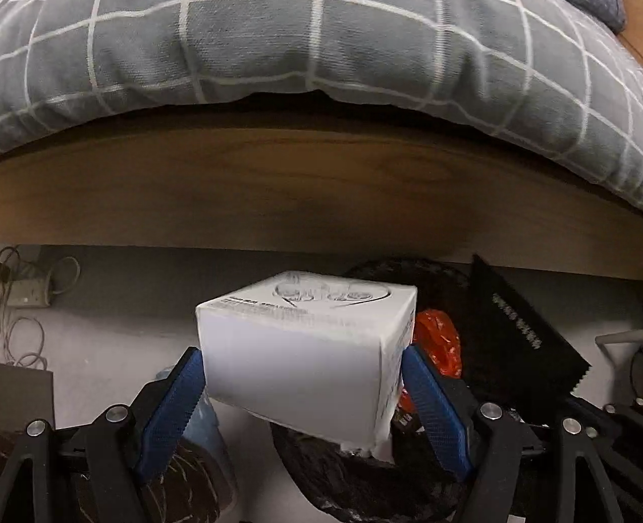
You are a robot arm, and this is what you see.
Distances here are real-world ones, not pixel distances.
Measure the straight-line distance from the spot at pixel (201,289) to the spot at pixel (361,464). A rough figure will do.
About 16 inches apart.

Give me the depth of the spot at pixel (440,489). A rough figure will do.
About 9 inches.

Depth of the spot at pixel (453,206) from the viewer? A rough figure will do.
Around 9 inches.

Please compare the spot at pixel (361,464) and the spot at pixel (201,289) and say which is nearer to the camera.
The spot at pixel (361,464), I think.

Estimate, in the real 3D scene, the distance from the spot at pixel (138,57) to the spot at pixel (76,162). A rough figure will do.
5 inches or so.

